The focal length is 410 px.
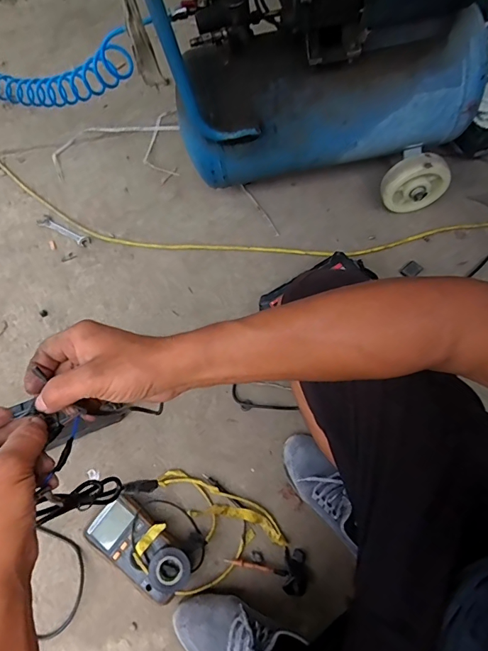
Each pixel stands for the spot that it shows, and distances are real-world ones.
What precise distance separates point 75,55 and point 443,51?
936mm

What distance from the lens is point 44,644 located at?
0.609 metres

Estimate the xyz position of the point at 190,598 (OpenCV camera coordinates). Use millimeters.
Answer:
(-80, 411, 614)

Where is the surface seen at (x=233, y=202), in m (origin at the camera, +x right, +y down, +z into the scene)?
(-0.025, -0.281, 0.933)

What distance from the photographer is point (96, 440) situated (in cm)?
74.9

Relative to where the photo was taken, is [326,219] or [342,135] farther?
[326,219]

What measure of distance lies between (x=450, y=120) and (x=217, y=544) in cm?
80.6

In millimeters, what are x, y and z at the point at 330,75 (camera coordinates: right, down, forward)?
(142, -412, 674)

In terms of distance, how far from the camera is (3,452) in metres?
0.274

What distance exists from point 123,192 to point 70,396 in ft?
2.453

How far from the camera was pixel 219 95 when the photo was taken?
27.10 inches

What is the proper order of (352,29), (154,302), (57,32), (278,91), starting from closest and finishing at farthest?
(352,29) < (278,91) < (154,302) < (57,32)

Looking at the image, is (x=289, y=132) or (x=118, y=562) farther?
(x=289, y=132)

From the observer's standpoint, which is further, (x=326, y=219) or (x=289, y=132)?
(x=326, y=219)

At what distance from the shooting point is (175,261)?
0.891m

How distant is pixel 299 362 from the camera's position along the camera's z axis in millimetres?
348

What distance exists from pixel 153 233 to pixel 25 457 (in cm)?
69.5

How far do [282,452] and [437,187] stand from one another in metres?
0.566

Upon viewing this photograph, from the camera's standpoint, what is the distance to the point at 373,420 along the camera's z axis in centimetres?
42.4

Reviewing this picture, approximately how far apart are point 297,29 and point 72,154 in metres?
0.624

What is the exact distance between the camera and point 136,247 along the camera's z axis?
2.953ft

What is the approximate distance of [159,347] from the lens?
13.19 inches

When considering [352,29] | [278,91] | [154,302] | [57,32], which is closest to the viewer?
[352,29]
